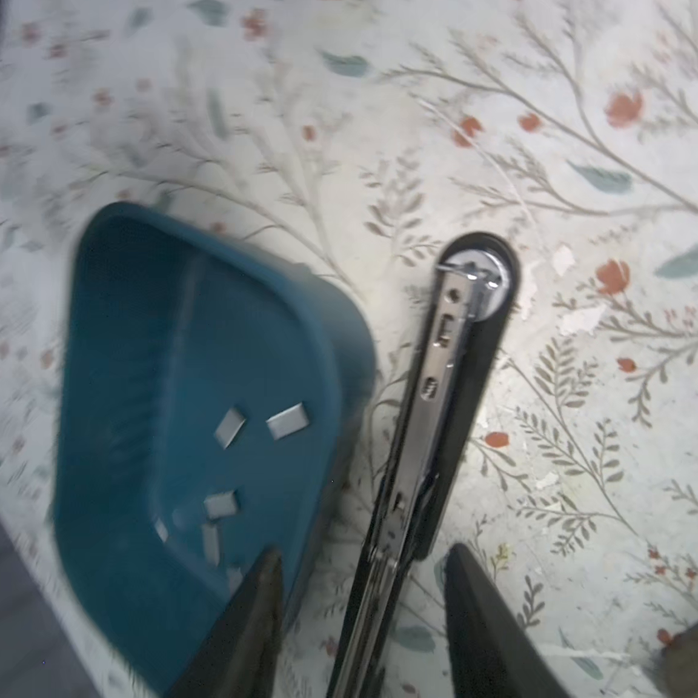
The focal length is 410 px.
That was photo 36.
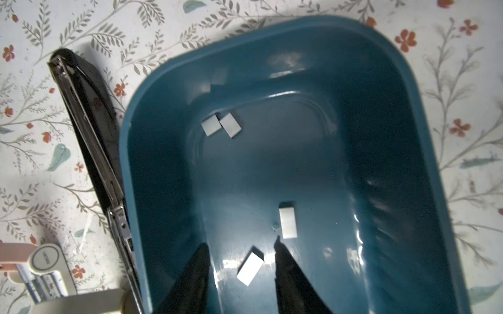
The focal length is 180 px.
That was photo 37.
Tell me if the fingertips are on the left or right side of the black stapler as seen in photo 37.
Right
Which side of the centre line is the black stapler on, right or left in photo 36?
Right
